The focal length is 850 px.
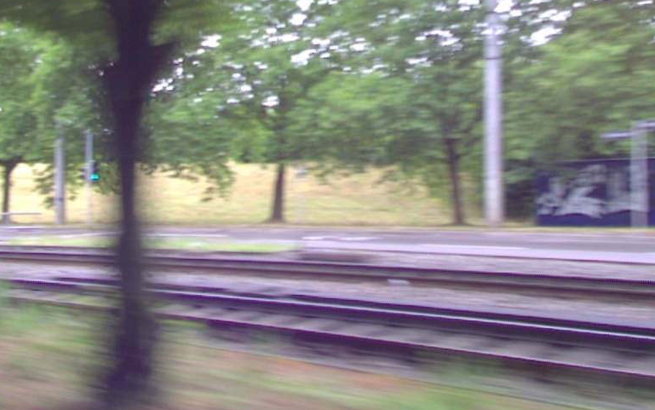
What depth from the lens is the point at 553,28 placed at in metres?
28.1

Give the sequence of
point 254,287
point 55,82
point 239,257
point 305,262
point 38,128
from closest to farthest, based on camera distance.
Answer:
point 254,287 → point 305,262 → point 239,257 → point 55,82 → point 38,128

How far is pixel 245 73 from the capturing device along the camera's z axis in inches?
1388

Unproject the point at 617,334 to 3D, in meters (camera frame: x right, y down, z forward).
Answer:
(2.70, 1.18, 8.09)

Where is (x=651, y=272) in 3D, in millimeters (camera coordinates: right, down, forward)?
(5242, 1061, 14041)

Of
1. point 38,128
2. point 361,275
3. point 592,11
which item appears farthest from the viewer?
point 38,128

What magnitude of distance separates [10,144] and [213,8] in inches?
1692

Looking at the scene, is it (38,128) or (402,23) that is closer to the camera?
(402,23)

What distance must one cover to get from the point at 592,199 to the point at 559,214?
1.51 metres

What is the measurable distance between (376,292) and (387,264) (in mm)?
4755

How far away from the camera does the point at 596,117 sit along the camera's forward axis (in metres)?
26.0

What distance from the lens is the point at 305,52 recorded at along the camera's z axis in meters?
34.0

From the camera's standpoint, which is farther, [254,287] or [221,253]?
[221,253]

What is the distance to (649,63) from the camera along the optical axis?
2501cm

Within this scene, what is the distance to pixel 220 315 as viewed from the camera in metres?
11.1

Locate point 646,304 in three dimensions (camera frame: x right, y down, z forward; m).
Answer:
(4.10, 1.24, 11.17)

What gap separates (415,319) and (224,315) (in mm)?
2753

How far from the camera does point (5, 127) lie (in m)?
44.8

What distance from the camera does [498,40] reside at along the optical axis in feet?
93.7

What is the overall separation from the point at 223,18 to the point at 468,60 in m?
26.3

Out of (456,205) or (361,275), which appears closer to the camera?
(361,275)

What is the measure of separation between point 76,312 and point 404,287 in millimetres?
5006

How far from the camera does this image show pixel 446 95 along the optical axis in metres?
29.6
